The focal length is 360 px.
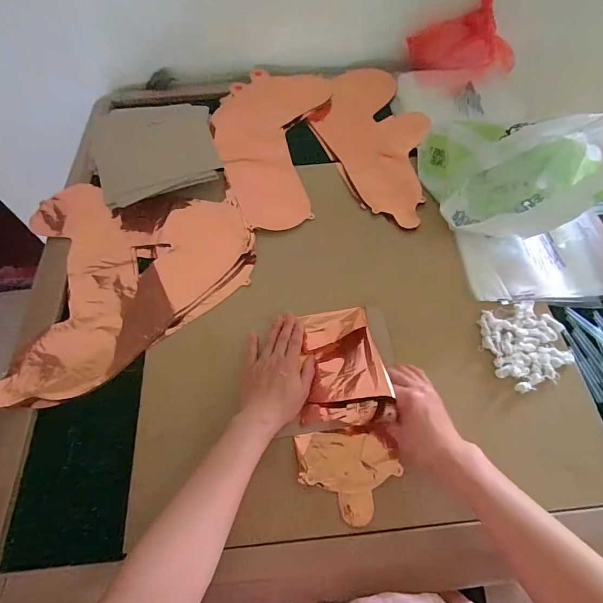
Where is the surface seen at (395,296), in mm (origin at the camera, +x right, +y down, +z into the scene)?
(153, -9, 578)

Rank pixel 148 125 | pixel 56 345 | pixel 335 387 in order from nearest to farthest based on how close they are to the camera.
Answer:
pixel 335 387
pixel 56 345
pixel 148 125

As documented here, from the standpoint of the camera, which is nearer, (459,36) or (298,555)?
(298,555)

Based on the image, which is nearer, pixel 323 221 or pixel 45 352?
pixel 45 352

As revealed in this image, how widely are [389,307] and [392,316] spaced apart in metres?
0.014

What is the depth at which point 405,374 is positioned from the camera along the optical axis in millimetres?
435

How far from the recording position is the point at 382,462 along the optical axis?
43.5cm

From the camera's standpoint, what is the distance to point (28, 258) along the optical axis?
2.064 ft

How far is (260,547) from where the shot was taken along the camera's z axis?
404mm

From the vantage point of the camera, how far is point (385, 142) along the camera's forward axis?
0.718 metres

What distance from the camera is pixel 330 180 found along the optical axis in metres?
0.655

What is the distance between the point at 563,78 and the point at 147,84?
4.095ft

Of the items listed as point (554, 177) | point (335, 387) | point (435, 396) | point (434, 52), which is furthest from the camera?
point (434, 52)

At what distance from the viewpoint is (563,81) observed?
3.750 feet

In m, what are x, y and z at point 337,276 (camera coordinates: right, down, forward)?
(0.059, -0.042, 0.588)

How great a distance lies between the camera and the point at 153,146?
0.665m

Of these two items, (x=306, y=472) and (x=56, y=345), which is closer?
(x=306, y=472)

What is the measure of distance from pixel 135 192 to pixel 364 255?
40.6cm

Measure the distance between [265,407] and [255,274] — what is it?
0.216 metres

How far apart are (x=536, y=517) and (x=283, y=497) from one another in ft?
0.874

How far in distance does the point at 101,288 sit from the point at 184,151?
299 millimetres

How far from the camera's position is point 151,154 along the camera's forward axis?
654 mm

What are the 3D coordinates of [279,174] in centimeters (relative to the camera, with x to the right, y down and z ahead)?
(-4.1, -23.4, 66.2)
